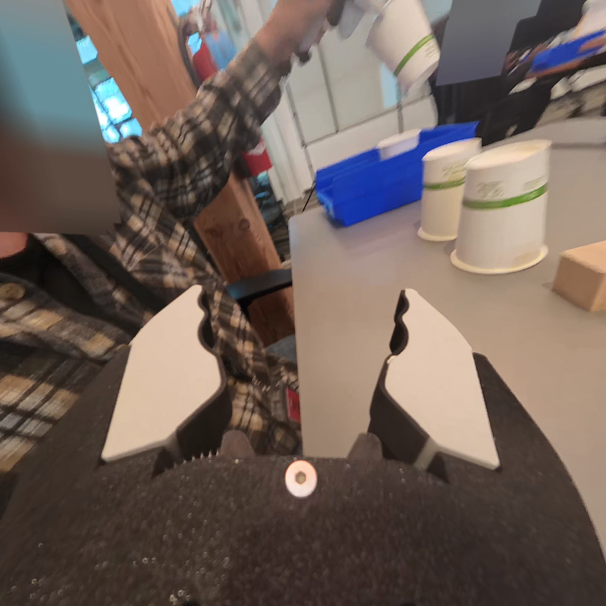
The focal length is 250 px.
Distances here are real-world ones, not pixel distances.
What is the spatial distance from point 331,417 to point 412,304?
13.6cm

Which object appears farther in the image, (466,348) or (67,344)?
(67,344)

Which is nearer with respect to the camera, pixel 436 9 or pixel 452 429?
pixel 452 429

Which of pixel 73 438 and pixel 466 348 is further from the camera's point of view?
pixel 466 348

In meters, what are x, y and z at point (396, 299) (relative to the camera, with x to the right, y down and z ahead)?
(0.110, -0.005, 0.299)

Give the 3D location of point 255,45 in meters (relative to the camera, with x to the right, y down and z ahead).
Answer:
(-0.076, -0.414, 0.408)

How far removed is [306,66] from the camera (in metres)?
4.031

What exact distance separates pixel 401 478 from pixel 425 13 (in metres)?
5.801

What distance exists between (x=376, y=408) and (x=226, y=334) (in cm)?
28.3

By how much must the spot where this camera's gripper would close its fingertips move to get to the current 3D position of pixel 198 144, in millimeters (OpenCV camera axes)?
(-177, -259, 285)

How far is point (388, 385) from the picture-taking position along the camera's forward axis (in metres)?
0.073

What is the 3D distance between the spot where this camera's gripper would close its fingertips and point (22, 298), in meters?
0.223

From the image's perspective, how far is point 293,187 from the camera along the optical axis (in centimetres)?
476.1

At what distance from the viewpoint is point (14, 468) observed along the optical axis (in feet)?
0.483

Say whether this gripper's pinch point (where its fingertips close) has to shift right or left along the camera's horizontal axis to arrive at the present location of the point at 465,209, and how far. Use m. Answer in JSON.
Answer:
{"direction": "right", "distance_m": 0.177}

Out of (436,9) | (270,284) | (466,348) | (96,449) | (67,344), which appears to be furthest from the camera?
(436,9)

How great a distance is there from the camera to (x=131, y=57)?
578 millimetres

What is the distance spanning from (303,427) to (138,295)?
8.74 inches

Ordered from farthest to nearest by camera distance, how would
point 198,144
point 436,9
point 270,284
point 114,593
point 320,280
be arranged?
point 436,9 → point 270,284 → point 198,144 → point 320,280 → point 114,593

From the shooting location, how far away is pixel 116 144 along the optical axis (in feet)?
1.205

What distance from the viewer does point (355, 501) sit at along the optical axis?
46mm

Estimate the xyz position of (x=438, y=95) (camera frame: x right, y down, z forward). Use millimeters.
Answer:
(1093, -1676, 2050)

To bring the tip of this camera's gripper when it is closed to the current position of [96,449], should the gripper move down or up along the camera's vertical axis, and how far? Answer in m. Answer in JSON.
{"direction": "down", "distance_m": 0.042}

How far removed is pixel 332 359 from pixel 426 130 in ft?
2.096

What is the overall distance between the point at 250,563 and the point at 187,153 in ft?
1.666

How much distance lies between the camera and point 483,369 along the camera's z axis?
79 mm

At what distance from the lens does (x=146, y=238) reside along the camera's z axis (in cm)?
30.4
